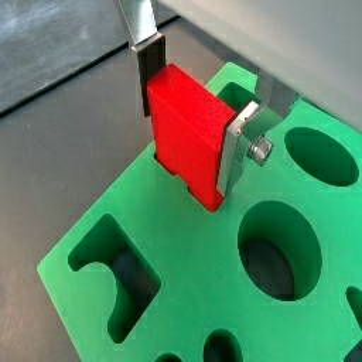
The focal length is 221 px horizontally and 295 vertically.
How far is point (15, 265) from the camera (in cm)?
21.2
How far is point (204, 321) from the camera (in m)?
0.130
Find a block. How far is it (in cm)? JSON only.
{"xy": [184, 135], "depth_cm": 14.2}
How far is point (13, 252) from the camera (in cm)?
21.8
